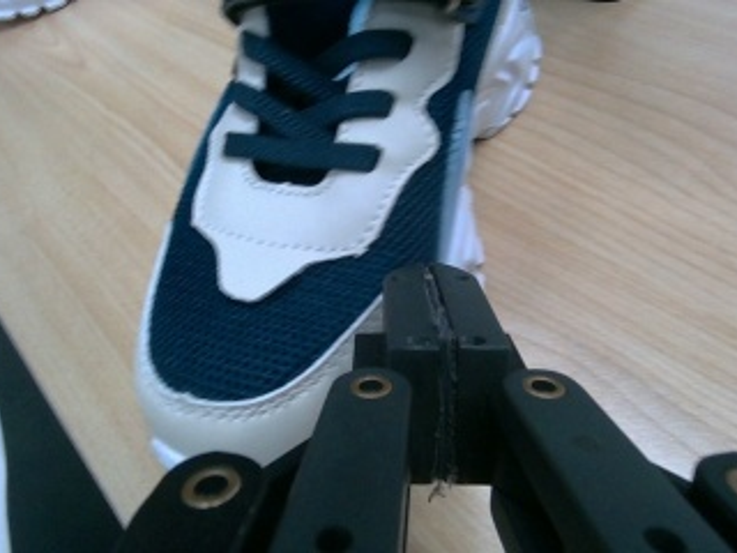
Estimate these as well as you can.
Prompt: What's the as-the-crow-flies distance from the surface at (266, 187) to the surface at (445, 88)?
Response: around 2.0 inches

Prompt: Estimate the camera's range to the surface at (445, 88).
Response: around 4.8 inches

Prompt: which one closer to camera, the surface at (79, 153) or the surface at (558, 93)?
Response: the surface at (558, 93)

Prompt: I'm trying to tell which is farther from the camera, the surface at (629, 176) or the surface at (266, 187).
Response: the surface at (629, 176)

